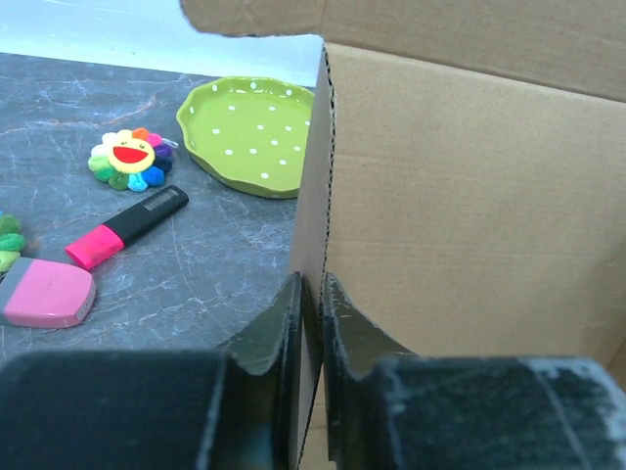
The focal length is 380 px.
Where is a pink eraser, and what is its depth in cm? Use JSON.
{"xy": [44, 294], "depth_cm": 25.2}
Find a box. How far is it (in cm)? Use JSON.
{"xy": [440, 129], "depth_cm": 16.4}
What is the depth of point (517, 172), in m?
0.183
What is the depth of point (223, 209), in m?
0.362
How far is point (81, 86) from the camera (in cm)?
41.7
